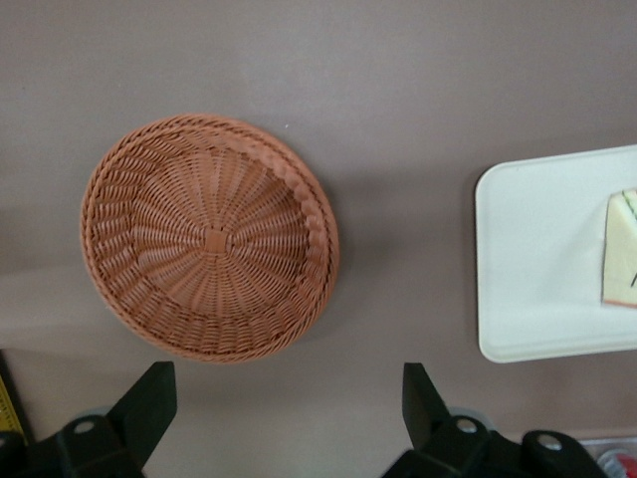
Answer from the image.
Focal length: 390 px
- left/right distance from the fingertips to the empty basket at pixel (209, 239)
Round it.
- Around 12cm to the left.
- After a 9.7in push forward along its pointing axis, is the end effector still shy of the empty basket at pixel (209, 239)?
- yes
